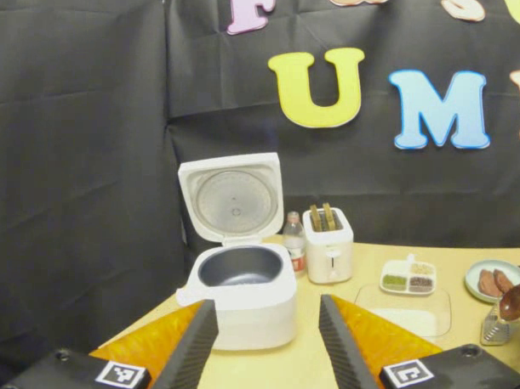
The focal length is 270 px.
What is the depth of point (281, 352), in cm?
48.8
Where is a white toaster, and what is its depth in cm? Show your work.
Pixel: (326, 256)
Edges: (305, 246), (353, 241)
Apparent span = sqrt((353 - 305)^2 + (246 - 241)^2) = 48 px
Actual span: about 13.8 cm
Depth = focal length * actual span / apparent span = 270 * 13.8 / 48 = 77.6 cm
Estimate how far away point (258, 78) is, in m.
1.03
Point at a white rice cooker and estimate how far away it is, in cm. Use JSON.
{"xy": [242, 291], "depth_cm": 49.0}
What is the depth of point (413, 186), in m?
0.91
